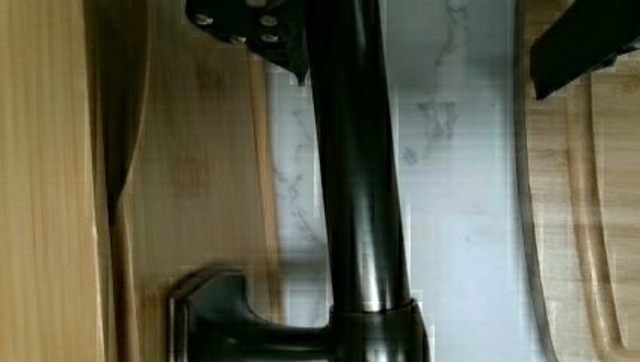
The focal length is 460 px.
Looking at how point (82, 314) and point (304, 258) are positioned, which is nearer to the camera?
point (82, 314)

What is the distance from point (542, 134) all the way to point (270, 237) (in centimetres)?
12.0

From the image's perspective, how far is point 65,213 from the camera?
0.305 ft

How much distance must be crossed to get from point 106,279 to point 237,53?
0.115m

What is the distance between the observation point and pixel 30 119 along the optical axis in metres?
0.094

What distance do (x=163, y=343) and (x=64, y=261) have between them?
33 mm

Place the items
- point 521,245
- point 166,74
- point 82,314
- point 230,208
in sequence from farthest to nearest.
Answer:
point 521,245 > point 230,208 > point 166,74 > point 82,314

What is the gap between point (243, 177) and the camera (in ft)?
0.593

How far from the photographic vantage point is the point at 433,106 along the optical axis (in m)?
0.211

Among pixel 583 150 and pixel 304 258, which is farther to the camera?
pixel 304 258

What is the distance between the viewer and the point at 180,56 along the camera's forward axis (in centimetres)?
13.7

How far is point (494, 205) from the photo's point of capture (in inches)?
8.06

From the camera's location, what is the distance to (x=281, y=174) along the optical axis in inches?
8.64

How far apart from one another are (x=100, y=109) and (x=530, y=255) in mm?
168

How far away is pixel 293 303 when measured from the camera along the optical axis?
218 millimetres

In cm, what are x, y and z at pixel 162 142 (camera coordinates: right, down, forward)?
(-4.3, -0.9, 12.3)

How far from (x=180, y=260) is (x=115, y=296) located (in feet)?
0.095

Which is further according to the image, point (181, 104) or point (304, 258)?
point (304, 258)

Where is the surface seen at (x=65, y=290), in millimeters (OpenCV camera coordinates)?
(-52, 23, 93)

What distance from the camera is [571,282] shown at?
0.183 m

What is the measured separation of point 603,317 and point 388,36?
147mm

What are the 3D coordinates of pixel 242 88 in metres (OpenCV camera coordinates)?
(-0.034, -0.035, 0.187)

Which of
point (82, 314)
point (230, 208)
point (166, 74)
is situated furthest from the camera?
point (230, 208)
